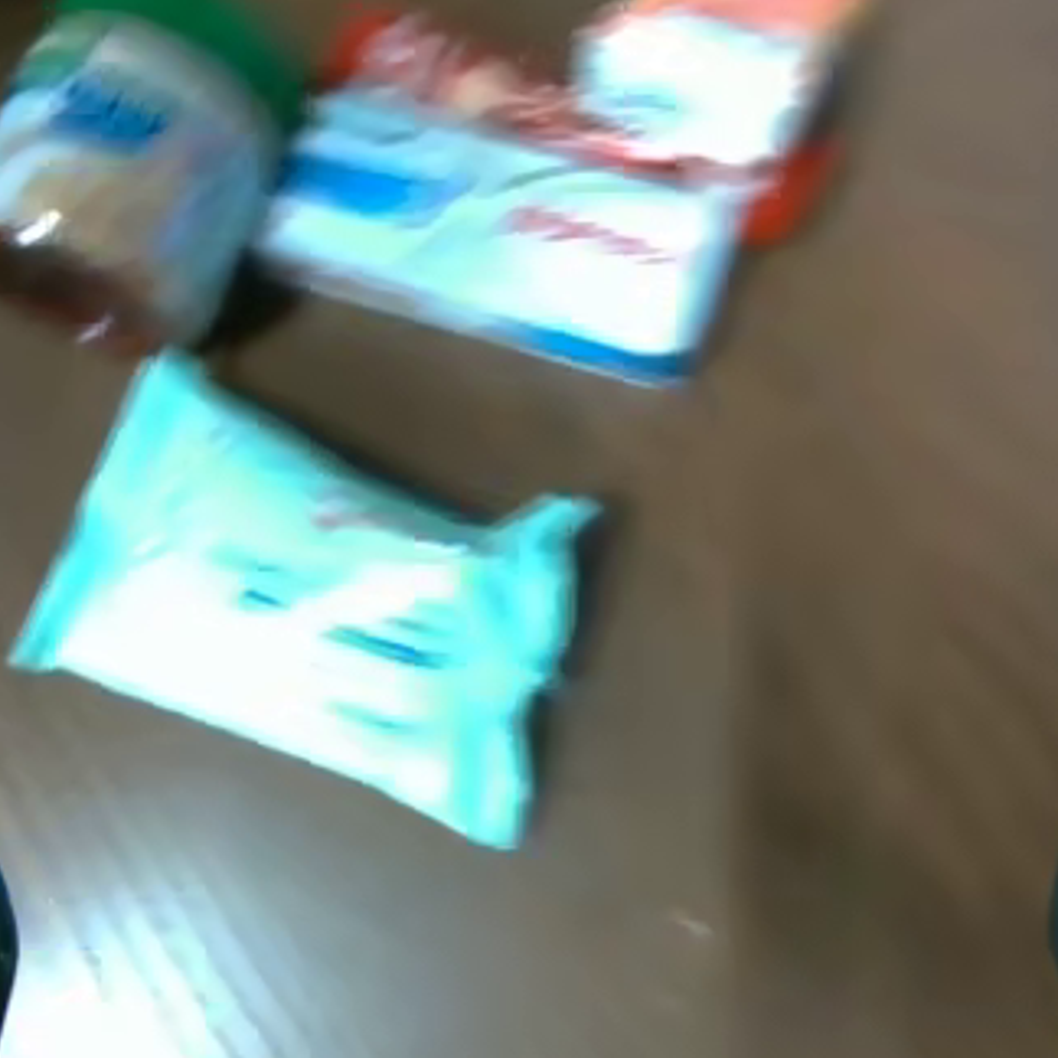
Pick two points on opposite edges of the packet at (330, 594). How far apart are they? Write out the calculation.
Actual size ≈ 13.1 cm
Opposite edges: (82, 499), (549, 678)
Apparent size = sqrt((549 - 82)^2 + (678 - 499)^2) = 500 px
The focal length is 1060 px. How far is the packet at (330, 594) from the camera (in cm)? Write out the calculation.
Depth = focal length * actual size / apparent size = 1060 * 13.1 / 500 = 27.8 cm
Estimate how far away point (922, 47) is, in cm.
32.5
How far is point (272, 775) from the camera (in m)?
0.269
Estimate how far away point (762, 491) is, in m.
0.284
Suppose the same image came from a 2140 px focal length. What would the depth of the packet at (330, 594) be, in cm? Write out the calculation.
Depth = focal length * actual size / apparent size = 2140 * 13.1 / 500 = 56.1 cm
